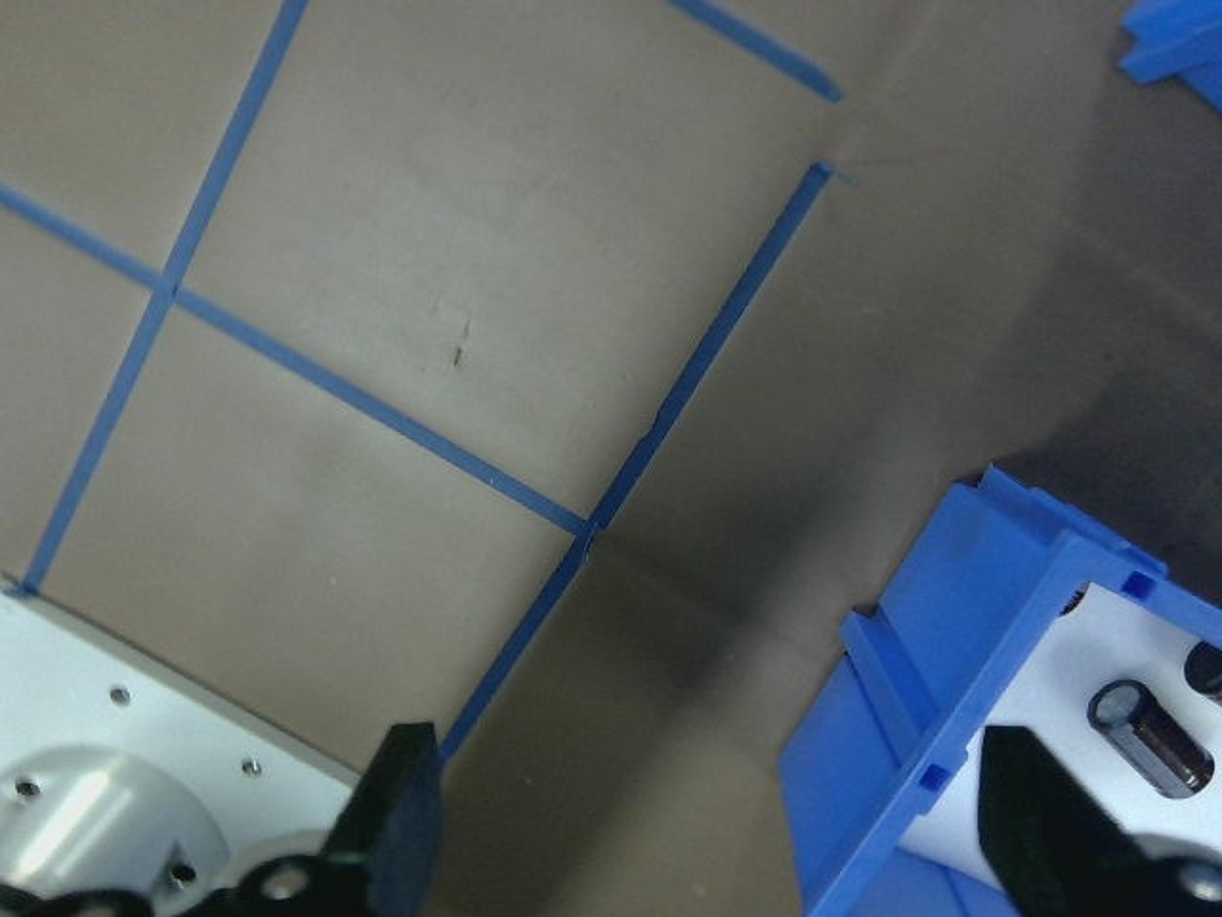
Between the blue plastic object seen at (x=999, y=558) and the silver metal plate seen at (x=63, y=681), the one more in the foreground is the blue plastic object.
